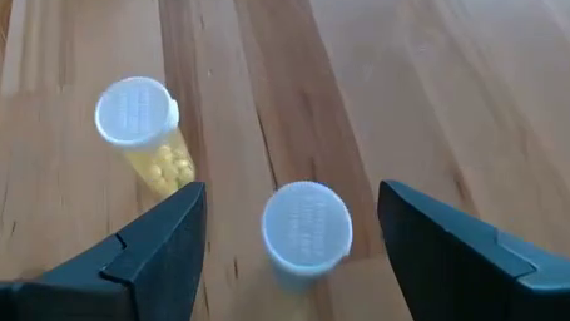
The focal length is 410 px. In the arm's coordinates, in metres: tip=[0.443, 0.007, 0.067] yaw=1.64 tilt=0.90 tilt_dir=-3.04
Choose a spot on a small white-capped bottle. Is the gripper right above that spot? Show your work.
Small white-capped bottle: pixel (137, 115)
Going straight down, the gripper lands at: (297, 211)
Error right in the image ~ -0.052 m
Error up in the image ~ 0.033 m
Image right, in the arm's axes = (cos(yaw), sin(yaw)) = (cos(1.64), sin(1.64)) = (-0.069, 0.998)
Image up, in the arm's axes = (-sin(yaw), cos(yaw)) = (-0.998, -0.069)
Move = error right * image right + error up * image up = -0.052 * (-0.069, 0.998) + 0.033 * (-0.998, -0.069) = (-0.029, -0.054) m
Goal = tip + move = (0.443, 0.007) + (-0.029, -0.054) = (0.414, -0.047) m
Distance to move = sqrt((-0.029)**2 + (-0.054)**2) = 0.061 m
Lined up (within 0.02 m)? 0.061 >= 0.02, so no
